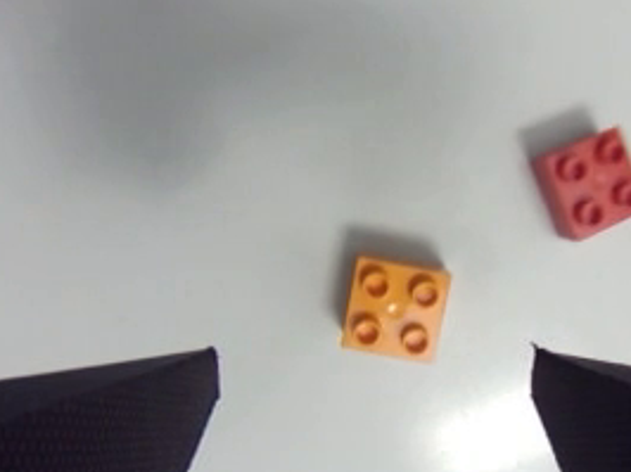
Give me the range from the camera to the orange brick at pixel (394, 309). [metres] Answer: 0.175 m
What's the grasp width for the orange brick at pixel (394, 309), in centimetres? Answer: 3.1 cm
